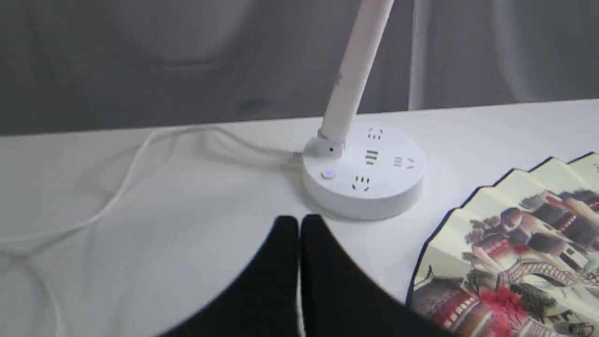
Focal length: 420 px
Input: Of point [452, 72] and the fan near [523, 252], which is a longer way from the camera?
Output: point [452, 72]
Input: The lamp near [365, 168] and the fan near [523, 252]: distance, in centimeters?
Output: 17.6 cm
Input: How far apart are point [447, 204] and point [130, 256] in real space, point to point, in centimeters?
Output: 34.5 cm
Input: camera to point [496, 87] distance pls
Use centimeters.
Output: 127.8 cm
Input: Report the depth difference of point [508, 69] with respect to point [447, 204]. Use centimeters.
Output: 77.6 cm
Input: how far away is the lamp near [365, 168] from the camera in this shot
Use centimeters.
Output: 48.2 cm
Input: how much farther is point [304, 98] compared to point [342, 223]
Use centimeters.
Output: 79.9 cm
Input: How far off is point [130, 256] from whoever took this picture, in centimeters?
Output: 42.9 cm
